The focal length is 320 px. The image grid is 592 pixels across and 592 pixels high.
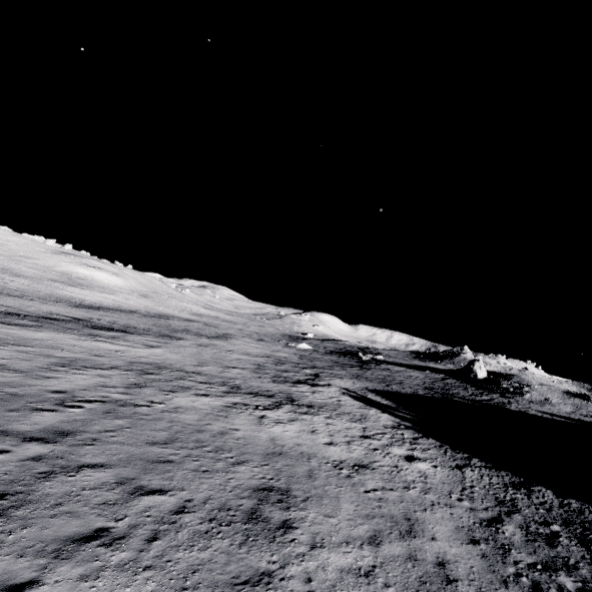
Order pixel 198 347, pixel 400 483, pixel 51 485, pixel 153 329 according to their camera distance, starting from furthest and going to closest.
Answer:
pixel 153 329, pixel 198 347, pixel 400 483, pixel 51 485

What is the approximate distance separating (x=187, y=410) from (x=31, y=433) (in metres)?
7.14

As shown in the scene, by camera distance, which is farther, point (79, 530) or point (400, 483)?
point (400, 483)

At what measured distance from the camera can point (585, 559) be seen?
1182 cm

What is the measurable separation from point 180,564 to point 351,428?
1594 centimetres

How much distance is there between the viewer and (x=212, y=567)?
25.6ft

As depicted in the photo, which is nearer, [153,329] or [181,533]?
[181,533]

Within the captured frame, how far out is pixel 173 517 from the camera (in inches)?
362

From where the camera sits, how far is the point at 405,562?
9.64 m

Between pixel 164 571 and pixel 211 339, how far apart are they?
43.5 metres

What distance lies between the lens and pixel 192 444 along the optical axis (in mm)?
13911

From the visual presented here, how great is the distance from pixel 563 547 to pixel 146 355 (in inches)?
1134

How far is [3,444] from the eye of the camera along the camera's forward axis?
10.6m

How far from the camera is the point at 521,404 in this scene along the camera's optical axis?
40.6 m

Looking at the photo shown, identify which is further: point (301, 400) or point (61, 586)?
point (301, 400)

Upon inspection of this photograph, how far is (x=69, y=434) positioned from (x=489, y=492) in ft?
64.1

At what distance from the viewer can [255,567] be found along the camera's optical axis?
812cm

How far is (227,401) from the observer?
69.3 ft

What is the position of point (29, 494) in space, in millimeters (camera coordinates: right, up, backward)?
(-7138, -5363, -8737)

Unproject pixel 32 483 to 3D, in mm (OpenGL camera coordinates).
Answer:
(-7416, -5325, -9183)

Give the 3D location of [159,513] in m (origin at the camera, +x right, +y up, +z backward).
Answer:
(-3.89, -6.27, -9.22)

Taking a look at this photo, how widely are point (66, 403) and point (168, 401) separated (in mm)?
4910

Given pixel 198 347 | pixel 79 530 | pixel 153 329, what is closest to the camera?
pixel 79 530
